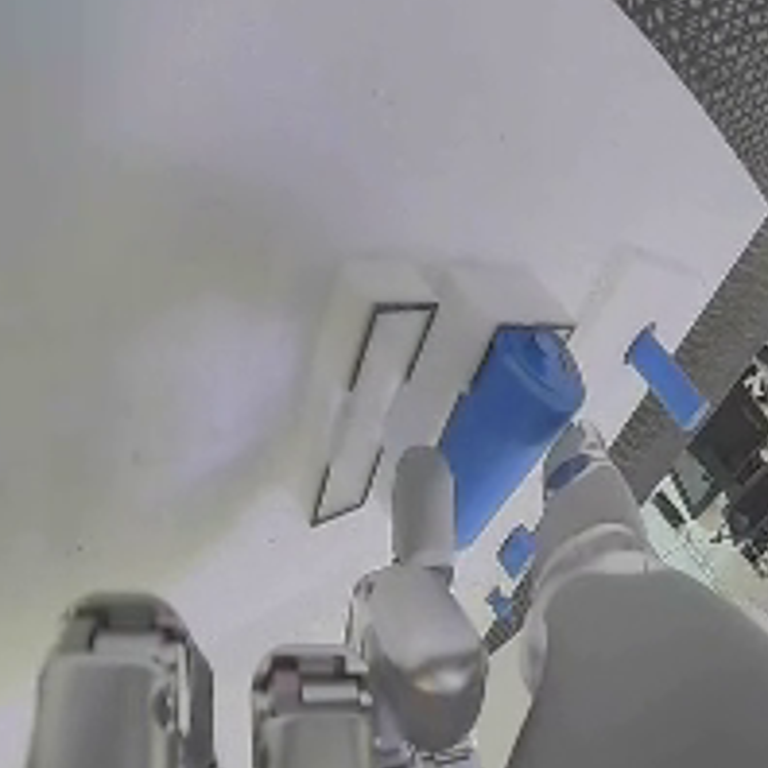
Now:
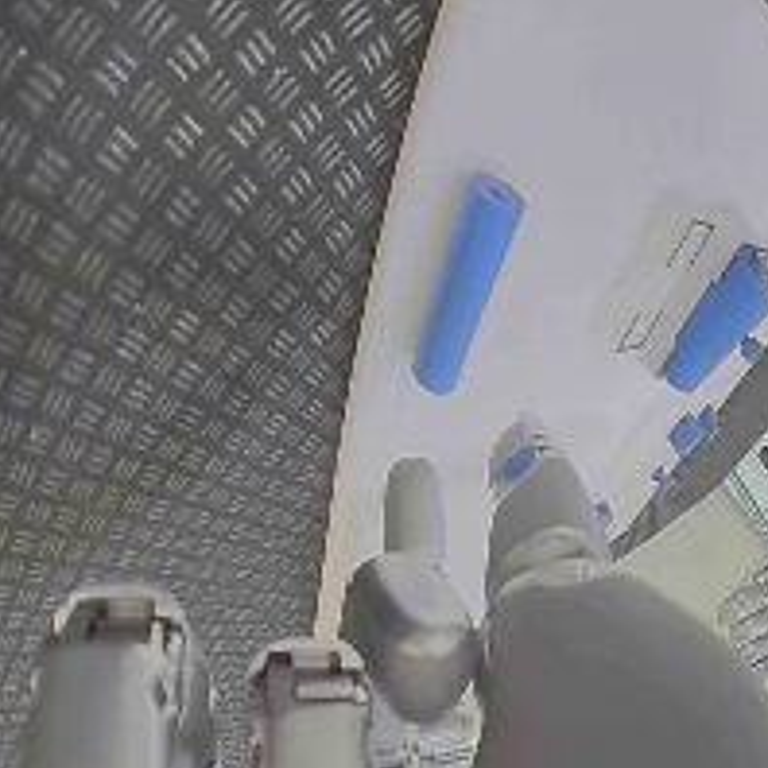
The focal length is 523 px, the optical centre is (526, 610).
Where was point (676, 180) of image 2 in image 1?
[349, 249]
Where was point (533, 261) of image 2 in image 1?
[79, 465]
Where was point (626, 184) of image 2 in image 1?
[220, 286]
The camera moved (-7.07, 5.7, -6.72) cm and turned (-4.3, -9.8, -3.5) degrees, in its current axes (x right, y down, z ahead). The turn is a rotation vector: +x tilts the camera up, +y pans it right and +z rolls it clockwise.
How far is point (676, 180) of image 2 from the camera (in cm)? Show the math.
Match in image 1: (349, 249)
Lens distortion: too large to triangulate
Depth ≈ 16.1 cm
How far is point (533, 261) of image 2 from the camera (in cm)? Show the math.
Match in image 1: (79, 465)
Lens distortion: too large to triangulate
Depth ≈ 15.4 cm
